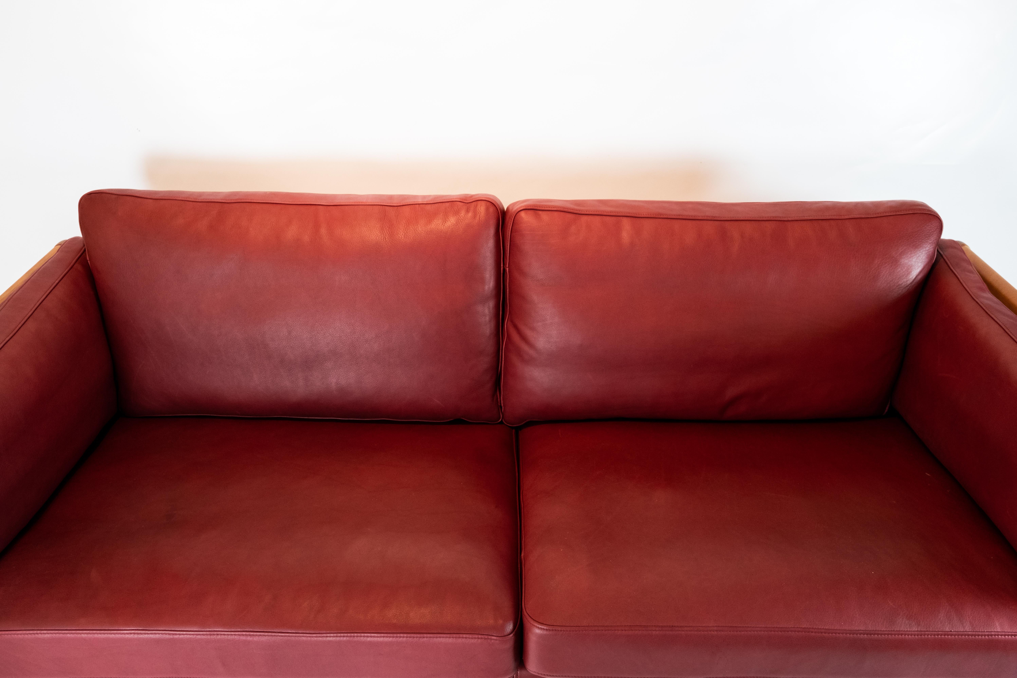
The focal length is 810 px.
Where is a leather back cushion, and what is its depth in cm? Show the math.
Location: (709, 307)
Edges: (508, 319), (916, 295)
Size in the image = √((916 − 508)² + (319 − 295)²) = 409 px
Physical size ≈ 66.0 cm
Distance = focal length × physical size / size in the image = 810 × 66.0 / 409 = 130.7 cm
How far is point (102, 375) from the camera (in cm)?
132.3
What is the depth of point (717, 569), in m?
1.105
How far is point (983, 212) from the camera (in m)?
1.628
